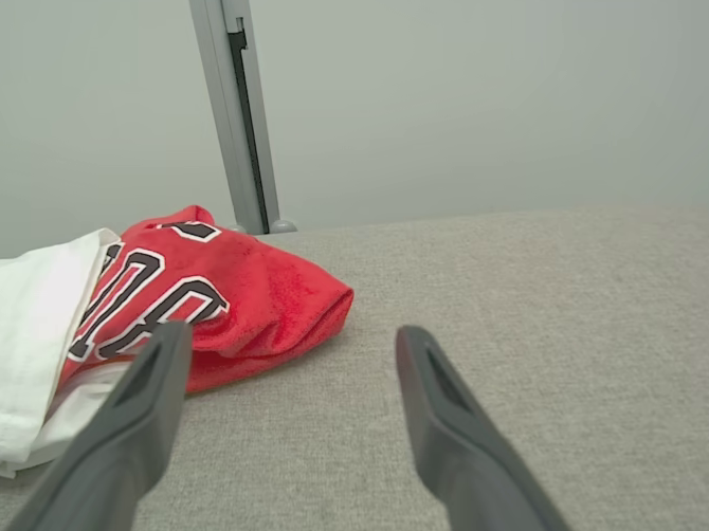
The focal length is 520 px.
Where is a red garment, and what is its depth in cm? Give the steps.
Pixel: (191, 271)
Edge pixels: (98, 280), (288, 359)
Apparent size = √((288 − 98)² + (359 − 280)²) = 206 px
Real size ≈ 9.8 cm
Depth = focal length × real size / apparent size = 520 × 9.8 / 206 = 24.7 cm
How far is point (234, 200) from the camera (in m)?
0.73
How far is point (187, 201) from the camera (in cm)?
72.7
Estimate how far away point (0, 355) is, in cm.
21.8
